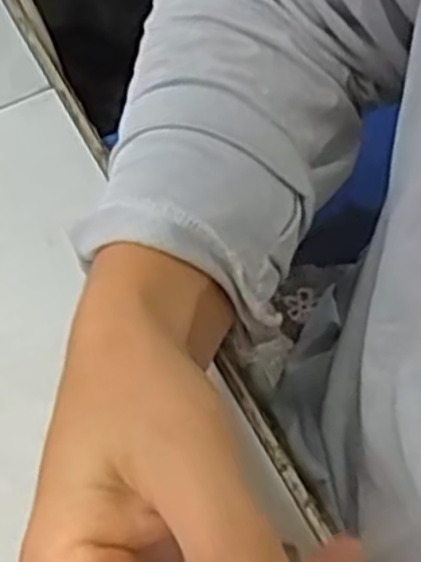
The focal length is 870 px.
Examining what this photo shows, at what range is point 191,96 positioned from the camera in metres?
0.311

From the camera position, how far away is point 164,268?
26.1 cm

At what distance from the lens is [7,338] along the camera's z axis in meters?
0.332

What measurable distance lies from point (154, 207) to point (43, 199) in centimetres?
10.6

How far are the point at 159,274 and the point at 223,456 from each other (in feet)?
0.287

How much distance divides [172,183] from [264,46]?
7.3 centimetres

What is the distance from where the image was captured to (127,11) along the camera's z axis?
854 mm

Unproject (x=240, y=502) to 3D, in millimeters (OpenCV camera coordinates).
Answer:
(6, 46, 178)

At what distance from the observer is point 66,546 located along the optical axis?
7.42 inches

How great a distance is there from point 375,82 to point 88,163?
0.122 meters

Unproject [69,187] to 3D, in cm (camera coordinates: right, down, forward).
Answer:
(-5.9, -3.8, 36.8)

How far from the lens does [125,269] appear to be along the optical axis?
258 mm

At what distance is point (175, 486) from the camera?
18.1 cm

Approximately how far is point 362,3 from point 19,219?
15.5 centimetres

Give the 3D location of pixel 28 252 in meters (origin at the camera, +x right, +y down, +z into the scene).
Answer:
(-0.073, -0.011, 0.353)

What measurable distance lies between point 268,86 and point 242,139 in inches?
0.99

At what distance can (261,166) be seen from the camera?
304 millimetres

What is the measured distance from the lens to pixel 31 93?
392 mm
